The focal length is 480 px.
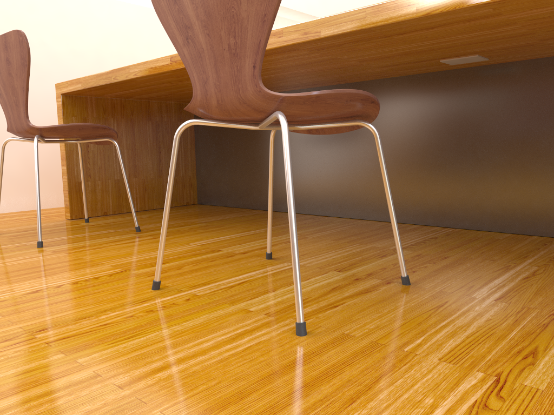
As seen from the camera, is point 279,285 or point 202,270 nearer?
point 279,285

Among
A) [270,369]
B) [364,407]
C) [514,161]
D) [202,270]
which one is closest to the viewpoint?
[364,407]

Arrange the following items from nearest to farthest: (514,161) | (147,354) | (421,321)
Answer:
(147,354) → (421,321) → (514,161)

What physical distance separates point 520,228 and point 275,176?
1.09 metres

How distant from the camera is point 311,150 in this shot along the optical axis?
83.3 inches

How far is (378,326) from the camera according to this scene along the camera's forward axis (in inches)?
31.5

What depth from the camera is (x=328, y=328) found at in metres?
0.80

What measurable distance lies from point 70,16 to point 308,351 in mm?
2640

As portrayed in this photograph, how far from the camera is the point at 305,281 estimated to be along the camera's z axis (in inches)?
42.4

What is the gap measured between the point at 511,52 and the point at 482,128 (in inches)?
11.7

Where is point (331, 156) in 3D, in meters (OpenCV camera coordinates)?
(0.23, -0.22, 2.05)

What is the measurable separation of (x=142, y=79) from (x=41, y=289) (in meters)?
0.92

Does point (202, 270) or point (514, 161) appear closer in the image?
point (202, 270)

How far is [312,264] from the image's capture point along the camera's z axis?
124 centimetres

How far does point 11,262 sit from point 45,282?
0.30m

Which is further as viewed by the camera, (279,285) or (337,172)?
(337,172)

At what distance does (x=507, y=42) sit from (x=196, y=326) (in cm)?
106

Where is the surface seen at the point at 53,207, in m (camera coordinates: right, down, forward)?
(-1.25, 0.00, 2.68)

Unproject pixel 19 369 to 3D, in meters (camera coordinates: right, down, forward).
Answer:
(-0.36, 0.23, 0.67)

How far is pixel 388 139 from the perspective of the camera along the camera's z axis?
1859mm

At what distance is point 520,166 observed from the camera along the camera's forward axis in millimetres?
1552

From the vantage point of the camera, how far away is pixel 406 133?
1.81m

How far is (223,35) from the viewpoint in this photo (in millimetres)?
846
